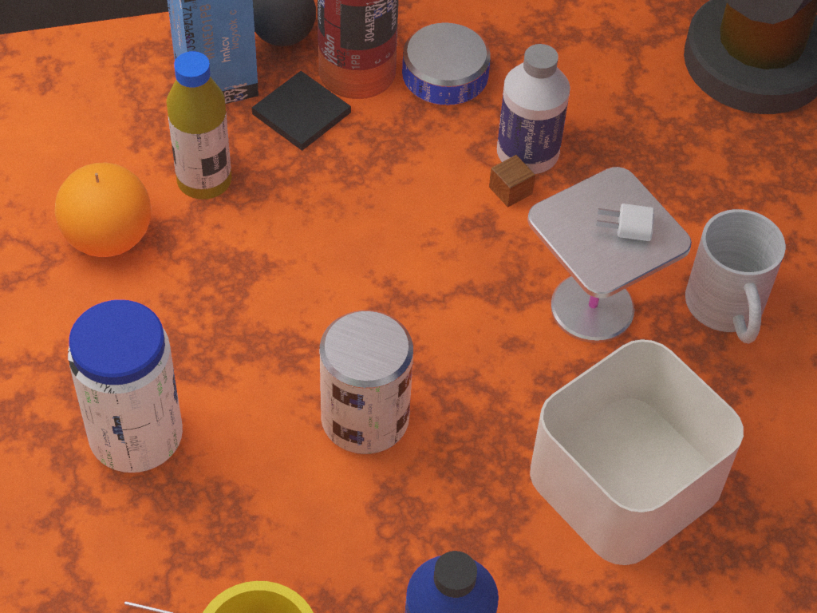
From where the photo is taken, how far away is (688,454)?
1.349 m

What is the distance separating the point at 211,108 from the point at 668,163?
1.444 feet

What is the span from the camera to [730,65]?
1568 millimetres

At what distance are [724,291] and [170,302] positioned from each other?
0.482 meters

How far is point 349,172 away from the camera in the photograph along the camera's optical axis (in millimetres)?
1520

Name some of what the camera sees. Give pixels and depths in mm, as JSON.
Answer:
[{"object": "can", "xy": [365, 381], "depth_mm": 1254}, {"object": "charger", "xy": [630, 221], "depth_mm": 1325}]

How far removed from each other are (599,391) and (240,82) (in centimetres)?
47.5

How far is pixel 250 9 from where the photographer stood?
147.5 centimetres

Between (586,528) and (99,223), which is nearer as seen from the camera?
(586,528)

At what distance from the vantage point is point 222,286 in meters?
1.438

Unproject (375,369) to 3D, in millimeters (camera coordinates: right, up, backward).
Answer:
(-26, -49, -1261)

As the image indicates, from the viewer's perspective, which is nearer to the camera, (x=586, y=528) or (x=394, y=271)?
(x=586, y=528)

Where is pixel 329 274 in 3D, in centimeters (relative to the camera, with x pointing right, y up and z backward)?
(-7.1, 2.8, -144.9)

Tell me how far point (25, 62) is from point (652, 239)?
65.6cm

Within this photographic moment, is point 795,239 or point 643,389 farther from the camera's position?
point 795,239

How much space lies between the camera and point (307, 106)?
5.094ft

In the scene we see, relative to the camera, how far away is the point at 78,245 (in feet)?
4.642

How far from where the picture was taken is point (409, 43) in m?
1.571
